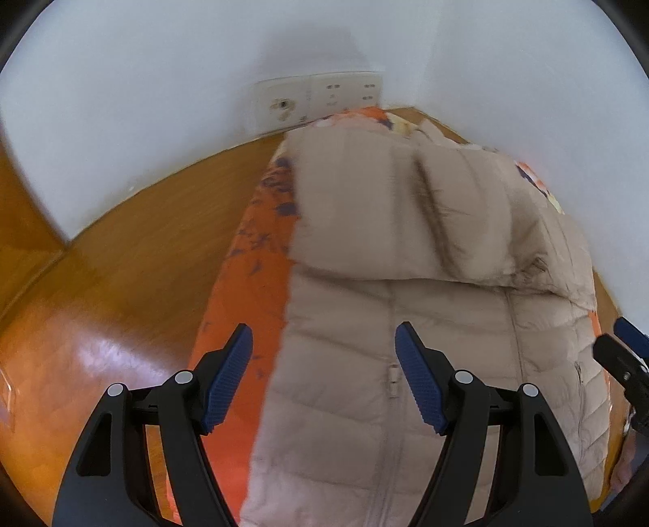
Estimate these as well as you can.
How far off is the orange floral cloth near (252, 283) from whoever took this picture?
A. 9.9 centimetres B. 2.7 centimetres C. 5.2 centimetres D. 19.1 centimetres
D.

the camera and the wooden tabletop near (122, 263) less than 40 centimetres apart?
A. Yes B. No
A.

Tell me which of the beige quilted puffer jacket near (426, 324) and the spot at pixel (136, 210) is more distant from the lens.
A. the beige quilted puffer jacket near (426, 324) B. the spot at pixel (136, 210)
B.

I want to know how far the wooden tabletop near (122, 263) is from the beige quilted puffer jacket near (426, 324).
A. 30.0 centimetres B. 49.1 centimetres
A.

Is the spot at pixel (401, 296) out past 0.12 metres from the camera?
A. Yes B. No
A.

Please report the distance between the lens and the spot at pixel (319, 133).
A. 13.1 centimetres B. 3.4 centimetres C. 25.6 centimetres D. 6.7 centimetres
C.

